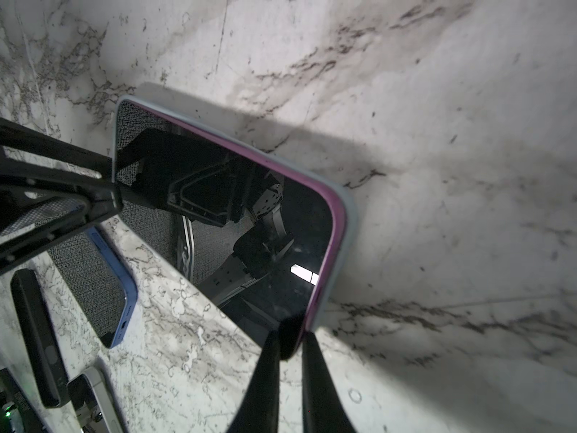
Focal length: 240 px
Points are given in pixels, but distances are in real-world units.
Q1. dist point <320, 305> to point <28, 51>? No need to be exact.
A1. Straight line: 336 millimeters.

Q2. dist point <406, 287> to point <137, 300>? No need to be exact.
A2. Straight line: 183 millimeters.

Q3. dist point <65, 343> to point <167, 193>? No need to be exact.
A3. Straight line: 264 millimeters.

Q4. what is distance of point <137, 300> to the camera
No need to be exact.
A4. I'd estimate 181 millimeters.

